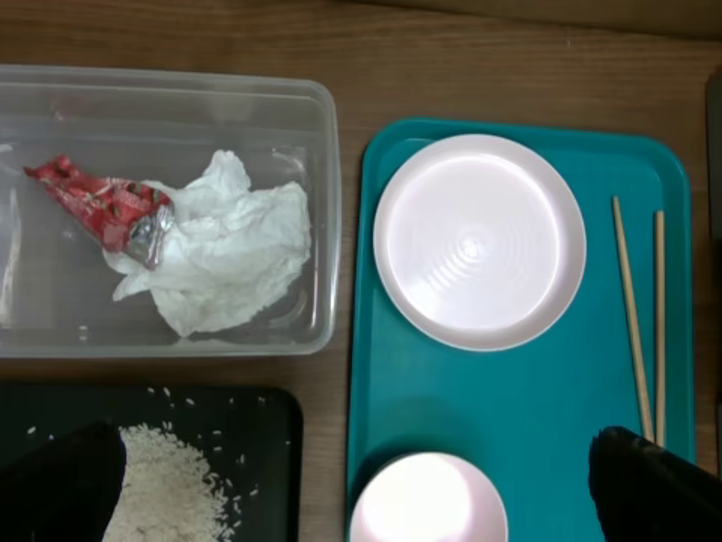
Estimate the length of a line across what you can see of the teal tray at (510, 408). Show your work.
True span: about 30.6 cm
Edge pixels: (354, 324), (691, 339)
Apparent span = sqrt((691 - 354)^2 + (339 - 324)^2) = 337 px
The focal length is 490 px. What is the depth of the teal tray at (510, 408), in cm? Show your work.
Distance from the camera = focal length * true span / apparent span = 490 * 30.6 / 337 = 44.5 cm
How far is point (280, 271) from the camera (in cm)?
38.3
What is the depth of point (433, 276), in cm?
42.7
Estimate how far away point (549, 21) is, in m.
0.468
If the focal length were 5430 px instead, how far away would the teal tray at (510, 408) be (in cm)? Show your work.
Distance from the camera = focal length * true span / apparent span = 5430 * 30.6 / 337 = 493.1 cm
